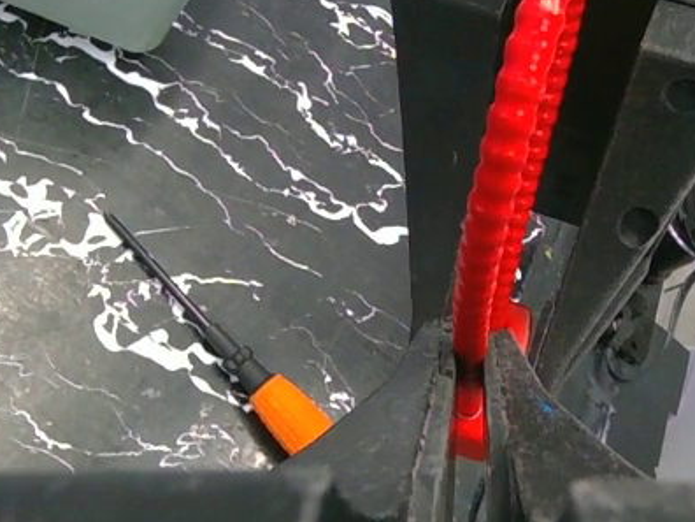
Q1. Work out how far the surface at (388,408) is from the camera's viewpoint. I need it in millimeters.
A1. 100

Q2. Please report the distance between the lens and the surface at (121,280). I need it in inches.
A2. 16.4

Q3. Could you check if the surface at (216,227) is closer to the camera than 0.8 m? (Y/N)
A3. Y.

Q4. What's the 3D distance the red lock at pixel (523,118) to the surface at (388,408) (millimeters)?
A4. 44

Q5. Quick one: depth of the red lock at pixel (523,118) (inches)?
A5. 4.1

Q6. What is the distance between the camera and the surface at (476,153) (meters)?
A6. 0.158

